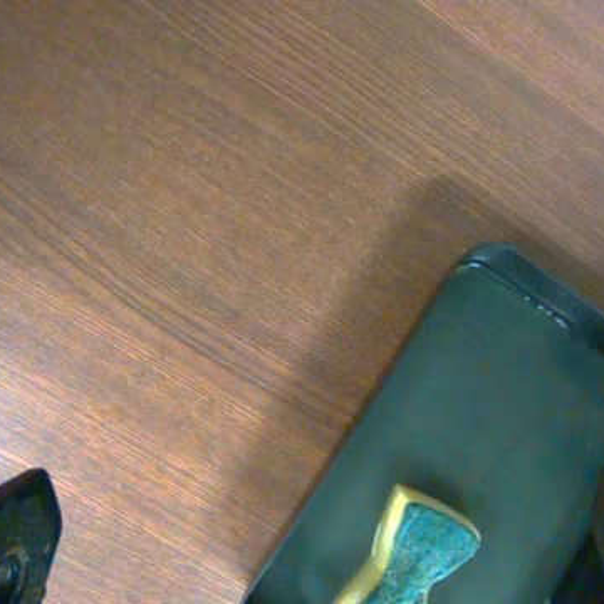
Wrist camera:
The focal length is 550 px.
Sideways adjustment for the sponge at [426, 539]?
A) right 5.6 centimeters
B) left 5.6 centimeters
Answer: A
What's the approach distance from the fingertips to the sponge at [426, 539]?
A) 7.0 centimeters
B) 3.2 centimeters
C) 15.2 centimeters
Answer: C
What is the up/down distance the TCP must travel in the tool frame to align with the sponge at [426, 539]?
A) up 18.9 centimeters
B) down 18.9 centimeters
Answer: B
